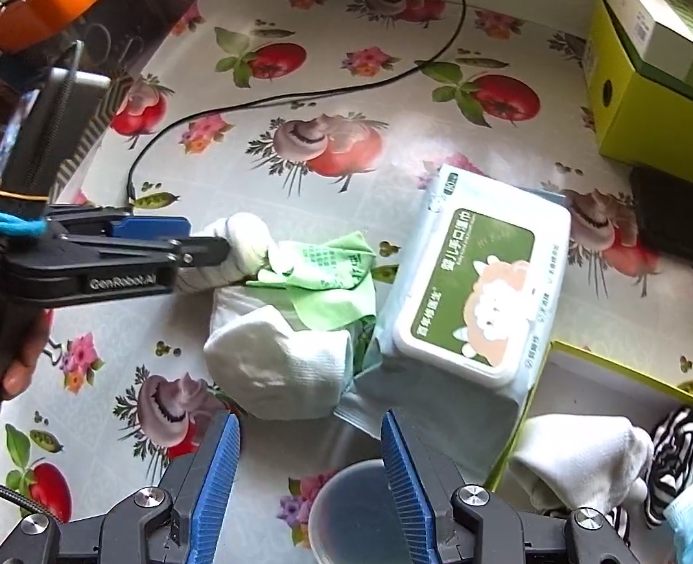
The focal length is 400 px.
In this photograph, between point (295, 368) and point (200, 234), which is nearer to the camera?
point (295, 368)

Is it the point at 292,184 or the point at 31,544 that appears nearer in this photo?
the point at 31,544

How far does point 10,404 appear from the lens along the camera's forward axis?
291 millimetres

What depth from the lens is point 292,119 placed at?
35.3 cm

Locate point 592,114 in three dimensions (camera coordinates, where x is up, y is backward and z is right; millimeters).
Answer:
(165, -309, 241)

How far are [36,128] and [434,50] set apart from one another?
378 millimetres

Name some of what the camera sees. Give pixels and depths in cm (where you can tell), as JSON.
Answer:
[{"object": "striped sock", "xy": [671, 447]}, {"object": "shallow yellow-green box", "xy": [629, 376], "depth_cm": 19.5}, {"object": "clear lid", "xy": [359, 524]}, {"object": "green cloth", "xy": [328, 277], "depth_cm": 24.5}, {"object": "white sock", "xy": [587, 460], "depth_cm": 16.1}]

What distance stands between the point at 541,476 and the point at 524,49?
0.411 metres

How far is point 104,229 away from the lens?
0.227m

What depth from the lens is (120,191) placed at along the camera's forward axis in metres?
0.360

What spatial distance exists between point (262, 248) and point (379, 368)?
0.114 meters

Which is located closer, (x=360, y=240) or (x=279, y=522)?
(x=279, y=522)

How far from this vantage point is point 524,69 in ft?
1.118

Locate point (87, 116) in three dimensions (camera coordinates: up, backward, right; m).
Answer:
(0.074, -0.133, -0.107)

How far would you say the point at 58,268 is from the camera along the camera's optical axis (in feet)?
0.429

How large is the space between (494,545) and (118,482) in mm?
298

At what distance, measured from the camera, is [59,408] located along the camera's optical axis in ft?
0.921

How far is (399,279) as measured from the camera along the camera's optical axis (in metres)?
0.216
